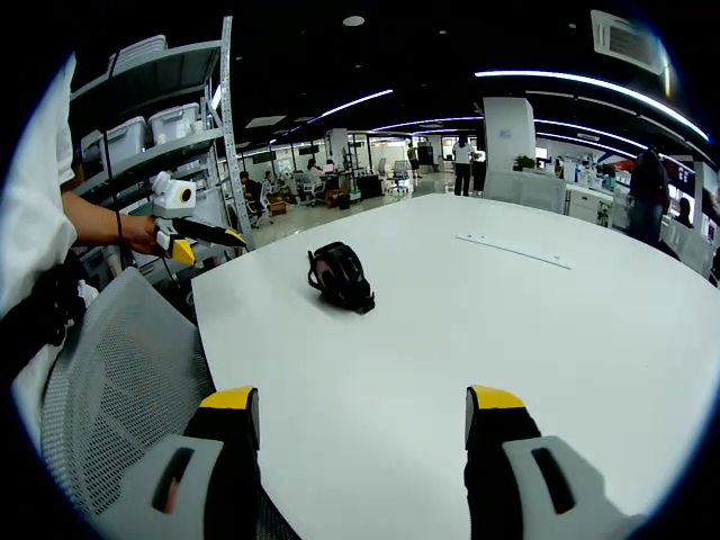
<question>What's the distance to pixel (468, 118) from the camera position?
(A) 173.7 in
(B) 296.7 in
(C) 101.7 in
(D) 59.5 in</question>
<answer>A</answer>
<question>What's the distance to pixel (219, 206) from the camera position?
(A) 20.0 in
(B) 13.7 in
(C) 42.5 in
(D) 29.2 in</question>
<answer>C</answer>
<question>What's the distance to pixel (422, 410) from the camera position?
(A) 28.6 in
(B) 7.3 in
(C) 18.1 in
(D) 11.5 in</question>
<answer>B</answer>
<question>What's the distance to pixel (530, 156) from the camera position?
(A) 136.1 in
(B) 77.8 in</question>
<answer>A</answer>
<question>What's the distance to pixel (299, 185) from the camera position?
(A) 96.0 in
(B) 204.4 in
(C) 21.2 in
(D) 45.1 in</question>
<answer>B</answer>
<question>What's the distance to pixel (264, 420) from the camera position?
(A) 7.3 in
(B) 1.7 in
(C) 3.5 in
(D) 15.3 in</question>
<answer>A</answer>
